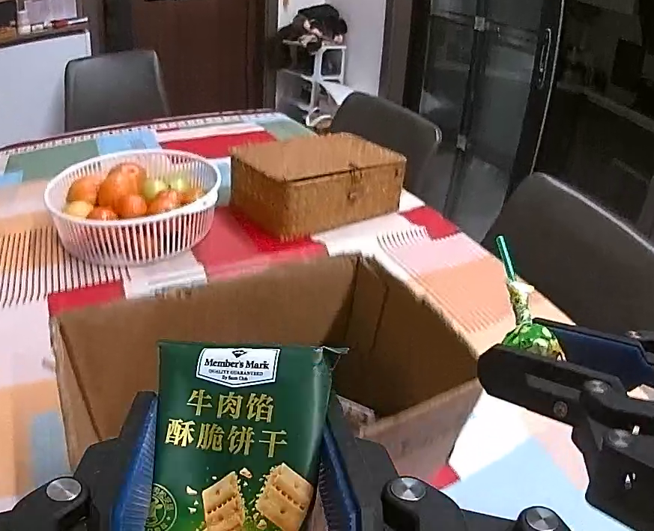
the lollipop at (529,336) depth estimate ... 16.5 cm
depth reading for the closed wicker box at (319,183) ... 63.4 cm
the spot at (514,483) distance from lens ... 36.0 cm
